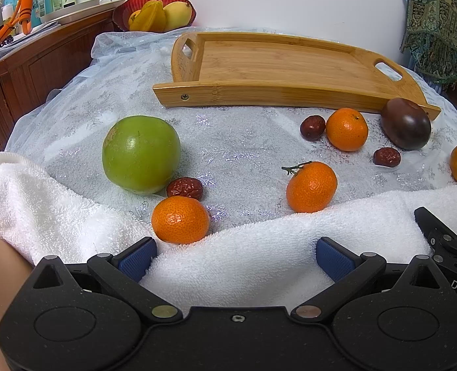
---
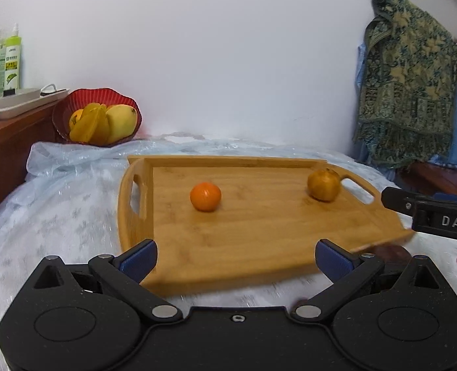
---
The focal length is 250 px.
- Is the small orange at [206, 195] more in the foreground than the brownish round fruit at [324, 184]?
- Yes.
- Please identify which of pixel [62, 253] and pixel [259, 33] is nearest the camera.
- It's pixel [62, 253].
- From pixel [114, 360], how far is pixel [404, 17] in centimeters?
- Around 102.5 centimeters, point to point.
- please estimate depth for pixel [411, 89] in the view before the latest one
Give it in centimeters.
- Pixel [411, 89] in the view before the latest one sits about 27.6 centimeters away.
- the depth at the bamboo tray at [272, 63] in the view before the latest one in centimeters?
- Depth: 32.6 centimeters.
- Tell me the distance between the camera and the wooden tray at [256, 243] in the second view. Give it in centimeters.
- 25.5 centimeters.
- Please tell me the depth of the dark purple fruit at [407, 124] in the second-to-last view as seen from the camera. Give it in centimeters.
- Estimated at 20.1 centimeters.
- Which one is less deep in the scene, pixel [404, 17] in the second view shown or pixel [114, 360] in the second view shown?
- Pixel [114, 360] in the second view shown is nearer the lens.
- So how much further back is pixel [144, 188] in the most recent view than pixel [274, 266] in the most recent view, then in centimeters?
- Estimated 10.6 centimeters.
